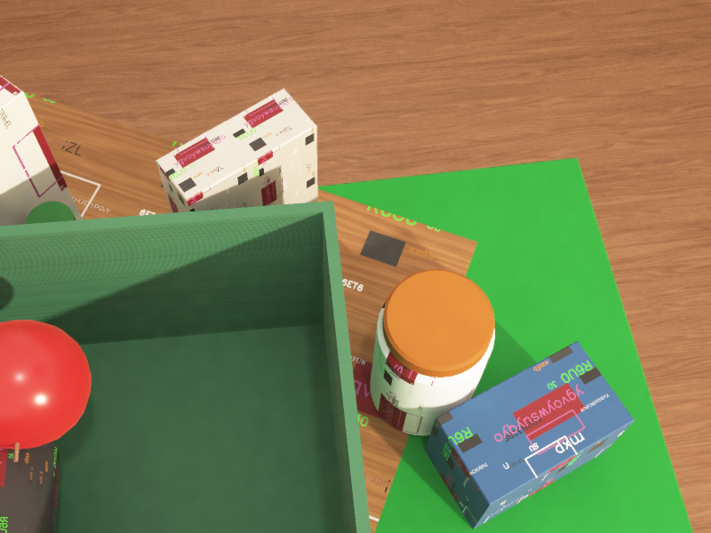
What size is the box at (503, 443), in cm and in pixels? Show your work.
Actual size ≈ 13.0 cm
Opposite edges: (443, 480), (607, 383)
Size in the image = √((607 - 443)² + (480 - 383)²) = 191 px
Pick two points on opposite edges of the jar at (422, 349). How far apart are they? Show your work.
Actual size ≈ 7.0 cm
Opposite edges: (377, 331), (482, 373)
Size in the image = √((482 - 377)² + (373 - 331)²) = 113 px
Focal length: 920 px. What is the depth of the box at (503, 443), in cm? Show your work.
Distance = focal length × actual size / size in the image = 920 × 13.0 / 191 = 62.6 cm
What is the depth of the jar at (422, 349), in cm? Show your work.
Distance = focal length × actual size / size in the image = 920 × 7.0 / 113 = 57.0 cm
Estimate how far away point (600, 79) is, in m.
2.003
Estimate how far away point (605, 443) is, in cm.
62.5
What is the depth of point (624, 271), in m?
1.789
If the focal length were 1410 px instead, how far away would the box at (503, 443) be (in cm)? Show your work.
Distance = focal length × actual size / size in the image = 1410 × 13.0 / 191 = 96.0 cm
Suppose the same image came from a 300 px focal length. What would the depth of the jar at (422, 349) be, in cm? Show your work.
Distance = focal length × actual size / size in the image = 300 × 7.0 / 113 = 18.6 cm
